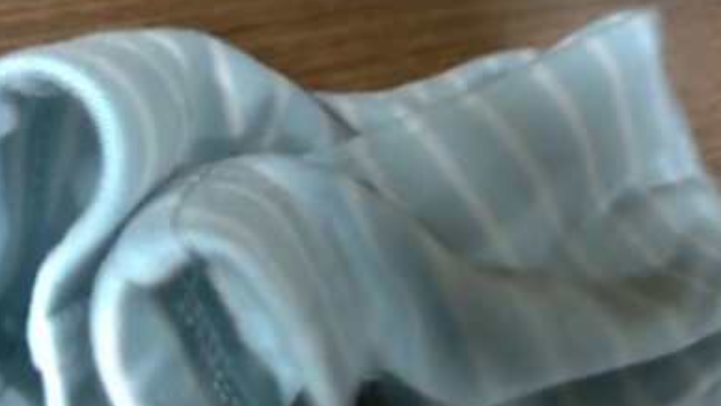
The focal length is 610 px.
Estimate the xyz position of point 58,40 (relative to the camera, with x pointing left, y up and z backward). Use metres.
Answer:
(0.059, 0.032, -0.116)

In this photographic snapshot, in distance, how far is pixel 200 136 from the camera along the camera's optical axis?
0.10 meters

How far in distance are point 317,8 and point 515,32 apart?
53 millimetres

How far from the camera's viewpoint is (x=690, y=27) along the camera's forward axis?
0.18 m

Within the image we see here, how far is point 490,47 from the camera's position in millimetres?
152

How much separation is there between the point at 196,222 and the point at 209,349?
0.069 ft

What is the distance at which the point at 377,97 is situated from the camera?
136mm

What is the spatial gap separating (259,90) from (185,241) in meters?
0.03

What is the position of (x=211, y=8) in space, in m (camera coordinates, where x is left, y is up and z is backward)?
(0.032, 0.041, -0.128)

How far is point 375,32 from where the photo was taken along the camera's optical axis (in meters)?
0.14

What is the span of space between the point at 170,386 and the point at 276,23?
3.15 inches

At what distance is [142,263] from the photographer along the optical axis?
0.09 metres

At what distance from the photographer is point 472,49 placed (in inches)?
5.90

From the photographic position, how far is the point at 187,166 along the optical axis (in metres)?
0.10

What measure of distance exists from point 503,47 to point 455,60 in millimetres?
15

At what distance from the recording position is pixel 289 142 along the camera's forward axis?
11.2 cm

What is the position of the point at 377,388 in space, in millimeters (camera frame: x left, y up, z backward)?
(-2, -28, -91)

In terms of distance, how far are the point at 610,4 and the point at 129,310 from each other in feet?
0.48
